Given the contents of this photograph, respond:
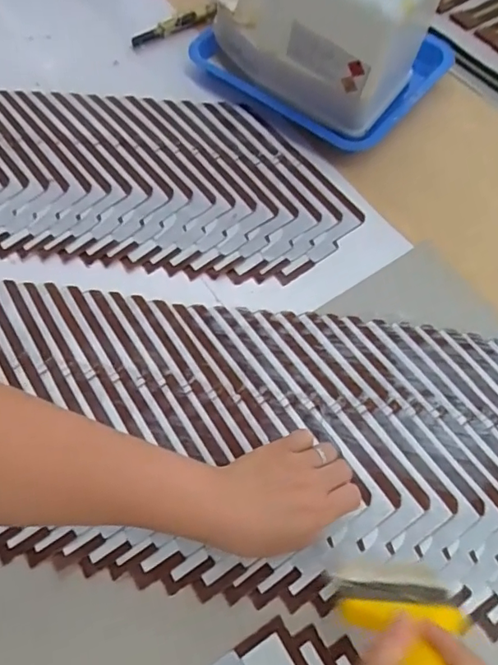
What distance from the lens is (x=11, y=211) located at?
1.893ft

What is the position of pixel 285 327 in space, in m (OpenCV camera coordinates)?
(0.035, -0.005, 0.511)

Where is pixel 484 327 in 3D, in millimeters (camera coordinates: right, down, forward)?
(226, -5, 508)

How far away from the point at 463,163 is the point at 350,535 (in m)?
0.405

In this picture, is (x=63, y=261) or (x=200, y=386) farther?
(x=63, y=261)

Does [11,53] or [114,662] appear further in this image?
[11,53]

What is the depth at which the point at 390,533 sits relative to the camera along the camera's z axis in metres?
0.433

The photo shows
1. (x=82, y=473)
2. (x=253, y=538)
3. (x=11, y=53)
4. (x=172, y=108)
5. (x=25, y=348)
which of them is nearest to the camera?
(x=82, y=473)

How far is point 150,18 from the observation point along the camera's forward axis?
2.472 feet

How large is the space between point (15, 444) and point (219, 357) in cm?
23.4

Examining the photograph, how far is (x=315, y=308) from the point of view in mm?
524

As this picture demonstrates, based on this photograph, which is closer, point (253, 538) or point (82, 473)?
point (82, 473)

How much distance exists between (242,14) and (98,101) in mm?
209

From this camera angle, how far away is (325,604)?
418mm

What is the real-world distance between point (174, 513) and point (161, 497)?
1.5 cm

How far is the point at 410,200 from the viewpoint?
0.588m

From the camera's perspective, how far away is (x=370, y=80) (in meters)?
0.528

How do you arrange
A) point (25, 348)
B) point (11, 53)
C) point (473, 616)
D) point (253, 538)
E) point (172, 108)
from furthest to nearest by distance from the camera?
point (11, 53) > point (172, 108) > point (25, 348) > point (473, 616) > point (253, 538)

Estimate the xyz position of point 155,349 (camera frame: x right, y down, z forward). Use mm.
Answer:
(-90, 16, 505)

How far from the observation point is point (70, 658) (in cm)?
52.0

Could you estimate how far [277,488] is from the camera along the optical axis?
1.228ft

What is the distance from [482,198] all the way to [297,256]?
21.4 cm

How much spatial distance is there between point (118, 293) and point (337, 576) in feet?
1.075
